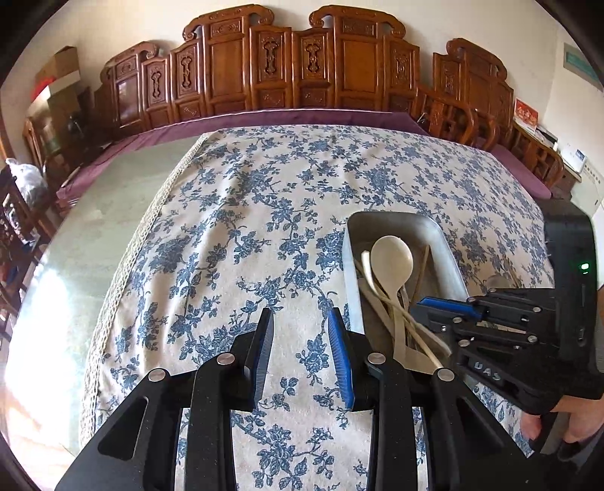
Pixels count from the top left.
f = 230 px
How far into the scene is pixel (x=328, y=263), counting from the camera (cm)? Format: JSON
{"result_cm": 28.4}
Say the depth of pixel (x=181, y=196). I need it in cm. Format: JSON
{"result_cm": 38.1}
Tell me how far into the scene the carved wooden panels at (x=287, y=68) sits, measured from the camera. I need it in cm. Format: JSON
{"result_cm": 91.6}
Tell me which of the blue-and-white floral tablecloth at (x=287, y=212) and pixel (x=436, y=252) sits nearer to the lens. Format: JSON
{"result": "pixel (x=436, y=252)"}
